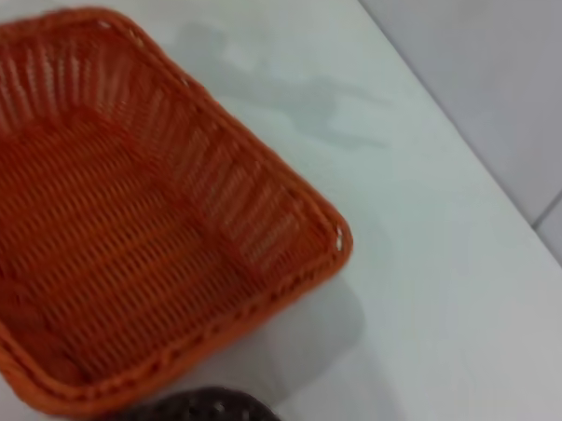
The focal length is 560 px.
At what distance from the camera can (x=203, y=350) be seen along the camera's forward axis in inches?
11.35

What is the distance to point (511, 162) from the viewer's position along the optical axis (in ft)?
1.747

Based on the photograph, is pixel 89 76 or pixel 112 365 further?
pixel 89 76

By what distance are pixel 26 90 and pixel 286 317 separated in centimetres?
26.1

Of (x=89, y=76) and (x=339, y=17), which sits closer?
(x=89, y=76)

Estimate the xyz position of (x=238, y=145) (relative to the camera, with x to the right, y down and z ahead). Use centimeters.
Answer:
(-3.1, -4.6, 40.3)

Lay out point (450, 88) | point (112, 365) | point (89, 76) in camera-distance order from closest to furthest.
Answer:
point (112, 365) < point (89, 76) < point (450, 88)

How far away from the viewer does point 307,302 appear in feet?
1.346

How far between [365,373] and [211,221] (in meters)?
0.157

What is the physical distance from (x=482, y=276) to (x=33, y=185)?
355mm

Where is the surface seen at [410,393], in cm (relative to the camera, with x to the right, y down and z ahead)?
(8.6, 12.2, 37.9)

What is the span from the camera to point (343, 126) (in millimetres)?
547

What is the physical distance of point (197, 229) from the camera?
429 mm

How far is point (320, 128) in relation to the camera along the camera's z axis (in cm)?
53.8

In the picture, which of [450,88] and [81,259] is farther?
[450,88]

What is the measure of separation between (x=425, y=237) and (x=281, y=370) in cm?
17.9

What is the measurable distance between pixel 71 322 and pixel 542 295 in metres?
0.358

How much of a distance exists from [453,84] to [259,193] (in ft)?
0.965

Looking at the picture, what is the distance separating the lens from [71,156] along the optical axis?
1.463 ft

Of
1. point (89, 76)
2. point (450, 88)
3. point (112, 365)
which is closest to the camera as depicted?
point (112, 365)

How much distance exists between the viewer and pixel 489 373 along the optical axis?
402 millimetres

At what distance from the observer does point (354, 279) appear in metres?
0.432

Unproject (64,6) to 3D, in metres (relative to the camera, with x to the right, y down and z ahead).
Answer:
(-0.219, -0.208, 0.579)
